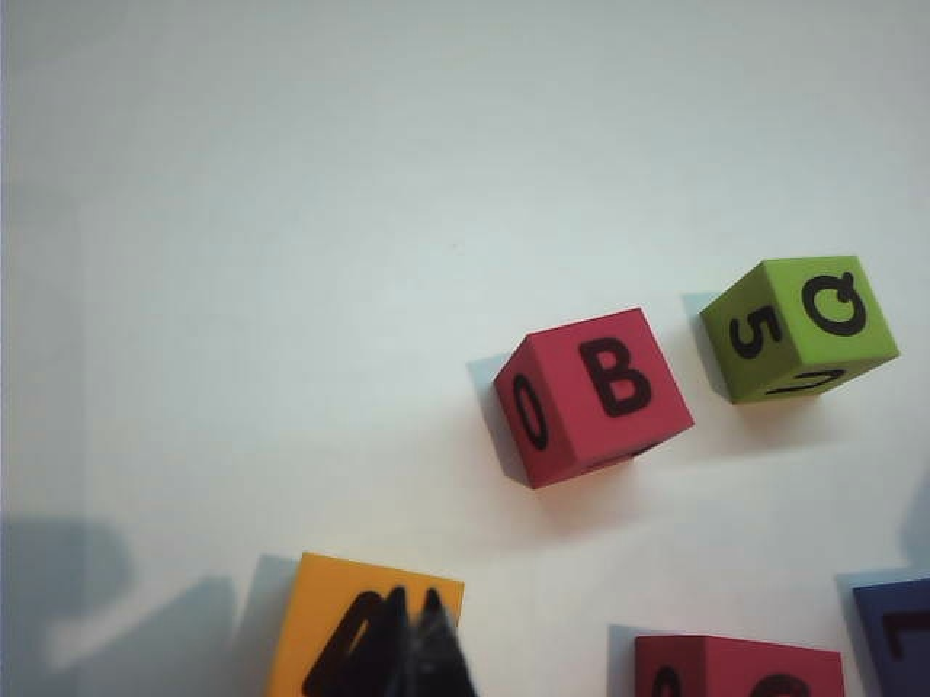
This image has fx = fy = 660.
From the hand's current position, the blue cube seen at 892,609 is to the right.
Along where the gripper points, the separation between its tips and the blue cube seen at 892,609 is 121 mm.
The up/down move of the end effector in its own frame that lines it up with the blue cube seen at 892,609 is 142 mm down.
